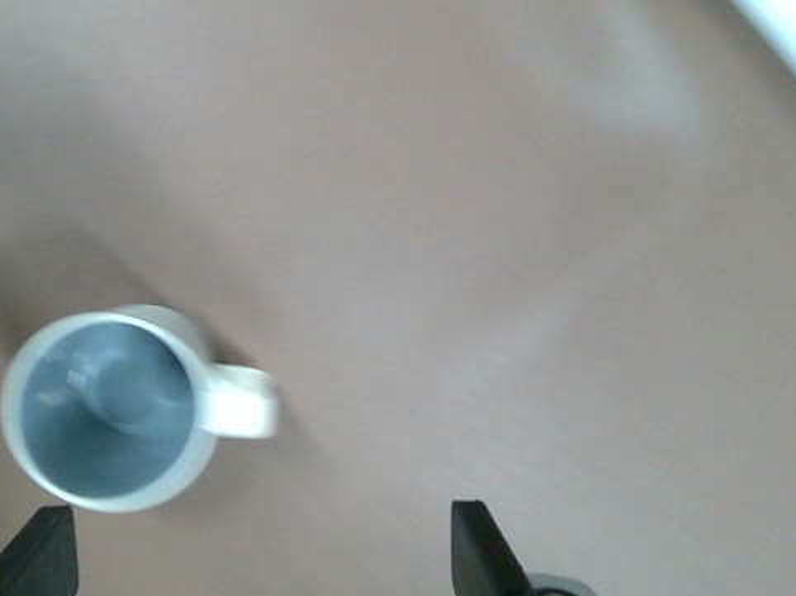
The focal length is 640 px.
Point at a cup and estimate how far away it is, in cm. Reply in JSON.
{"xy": [118, 402], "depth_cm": 33.9}
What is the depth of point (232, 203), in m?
0.358
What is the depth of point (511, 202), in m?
0.368
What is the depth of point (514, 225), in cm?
36.9
